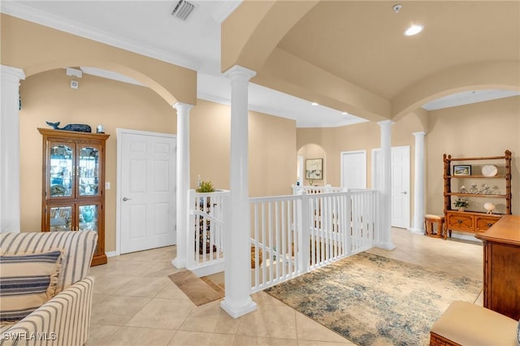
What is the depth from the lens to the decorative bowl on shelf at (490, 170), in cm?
456.2
